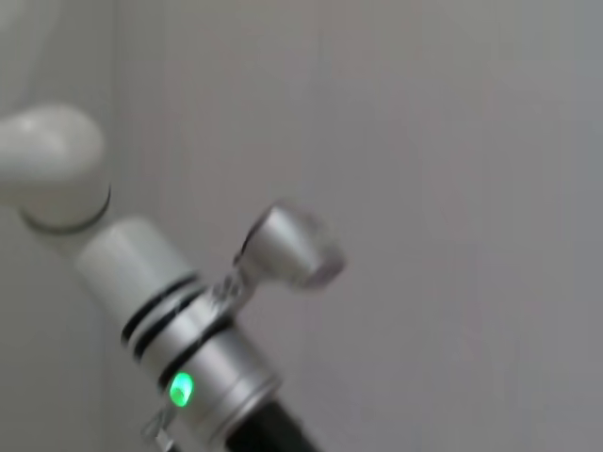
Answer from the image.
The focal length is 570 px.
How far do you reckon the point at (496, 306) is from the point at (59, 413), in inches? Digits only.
38.9

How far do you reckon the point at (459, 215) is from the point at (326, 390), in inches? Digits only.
10.9

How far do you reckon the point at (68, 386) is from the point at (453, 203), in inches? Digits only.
37.5

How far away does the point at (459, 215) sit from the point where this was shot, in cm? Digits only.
54.5

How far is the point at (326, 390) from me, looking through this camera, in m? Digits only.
0.682

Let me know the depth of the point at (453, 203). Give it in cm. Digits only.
55.0

